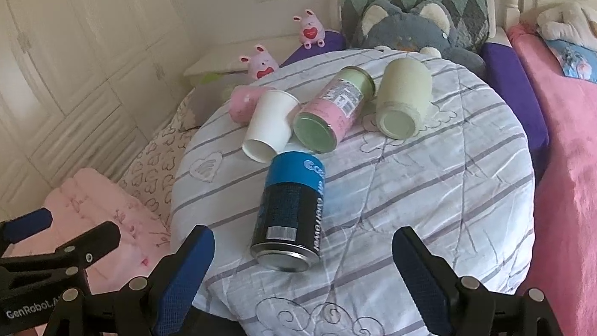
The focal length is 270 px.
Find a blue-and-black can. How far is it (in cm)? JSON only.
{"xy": [290, 209], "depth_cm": 23.5}
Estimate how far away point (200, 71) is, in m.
1.558
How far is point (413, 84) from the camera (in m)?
0.316
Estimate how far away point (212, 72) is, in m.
1.501
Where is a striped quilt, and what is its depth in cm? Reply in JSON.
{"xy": [435, 192], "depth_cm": 26.5}
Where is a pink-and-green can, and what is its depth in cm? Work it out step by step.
Position in the image: (333, 115)
Edges: (318, 94), (353, 124)
Size in the image = √((353 − 318)² + (124 − 94)²) = 46 px
Physical size ≈ 6.0 cm
Distance from the camera = focal length × physical size ÷ size in the image = 270 × 6.0 ÷ 46 = 35.2 cm
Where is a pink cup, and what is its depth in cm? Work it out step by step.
Position in the image: (243, 103)
Edges: (232, 120), (254, 86)
Size in the image = √((254 − 232)² + (120 − 86)²) = 40 px
Physical size ≈ 6.8 cm
Distance from the camera = focal length × physical size ÷ size in the image = 270 × 6.8 ÷ 40 = 45.9 cm
